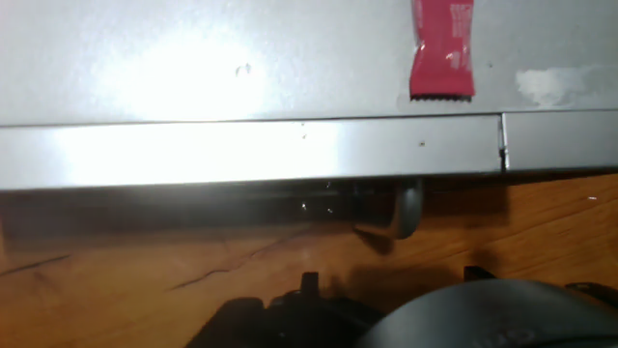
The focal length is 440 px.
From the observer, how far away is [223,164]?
17.3cm

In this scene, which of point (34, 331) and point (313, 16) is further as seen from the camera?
point (34, 331)

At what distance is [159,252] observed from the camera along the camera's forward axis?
1.443 feet

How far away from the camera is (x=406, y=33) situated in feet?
0.585

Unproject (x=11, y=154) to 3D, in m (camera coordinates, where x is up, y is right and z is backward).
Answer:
(0.008, -0.120, -0.172)

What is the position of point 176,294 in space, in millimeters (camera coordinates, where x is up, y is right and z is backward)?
(-119, -139, -439)

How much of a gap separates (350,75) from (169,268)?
13.21 inches

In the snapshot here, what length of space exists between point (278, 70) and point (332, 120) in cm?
2.9

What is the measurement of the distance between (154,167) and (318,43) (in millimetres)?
82

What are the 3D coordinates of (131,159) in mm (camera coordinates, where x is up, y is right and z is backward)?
(7, -71, -170)

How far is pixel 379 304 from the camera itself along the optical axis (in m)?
0.444

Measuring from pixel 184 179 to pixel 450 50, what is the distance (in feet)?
0.384

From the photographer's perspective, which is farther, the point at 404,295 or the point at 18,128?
the point at 404,295

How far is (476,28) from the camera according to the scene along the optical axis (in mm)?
181

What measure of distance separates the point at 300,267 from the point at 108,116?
303 mm

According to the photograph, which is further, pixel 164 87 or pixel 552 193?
pixel 552 193

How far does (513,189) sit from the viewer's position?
0.452 meters

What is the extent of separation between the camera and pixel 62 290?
17.13 inches

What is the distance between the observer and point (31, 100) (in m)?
0.172

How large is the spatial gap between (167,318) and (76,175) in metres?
0.307

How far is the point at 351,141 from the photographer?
177mm
